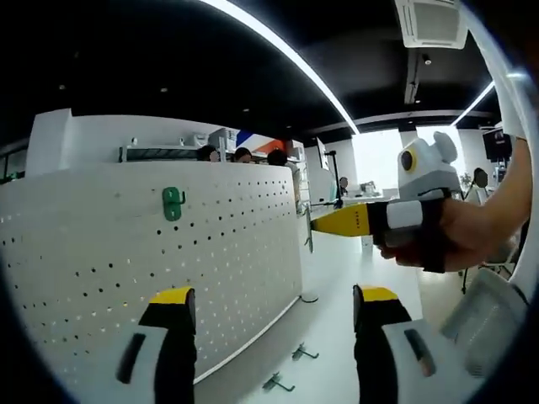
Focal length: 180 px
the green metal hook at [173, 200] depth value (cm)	20.8
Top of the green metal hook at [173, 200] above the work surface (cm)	33.6
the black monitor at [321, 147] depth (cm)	198.8
